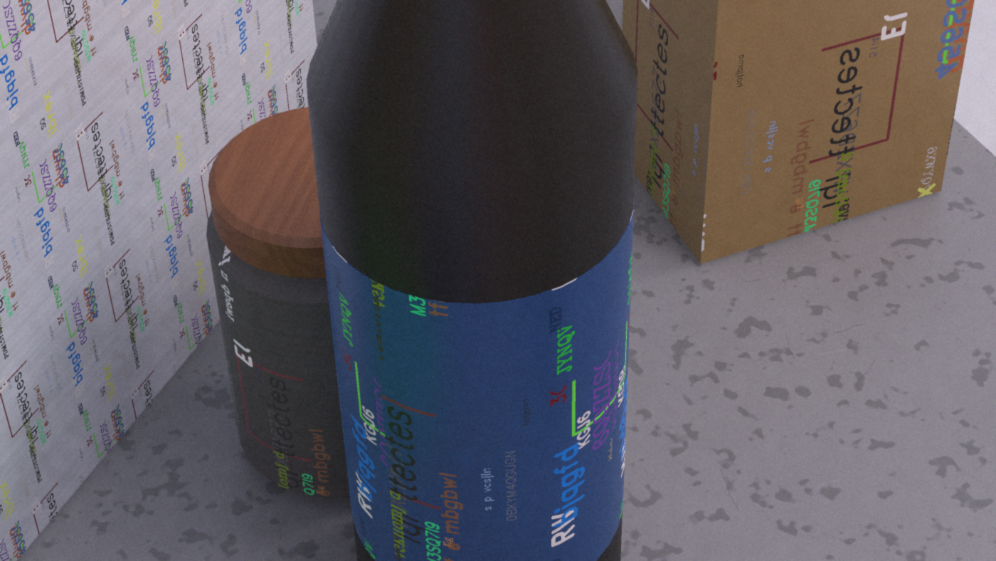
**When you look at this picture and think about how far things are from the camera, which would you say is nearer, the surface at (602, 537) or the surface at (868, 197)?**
The surface at (602, 537).

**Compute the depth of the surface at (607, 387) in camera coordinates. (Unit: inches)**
19.3 inches.

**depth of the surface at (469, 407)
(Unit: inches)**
18.6 inches.

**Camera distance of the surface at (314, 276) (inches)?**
21.2 inches.

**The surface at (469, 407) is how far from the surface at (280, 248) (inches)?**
3.5 inches.

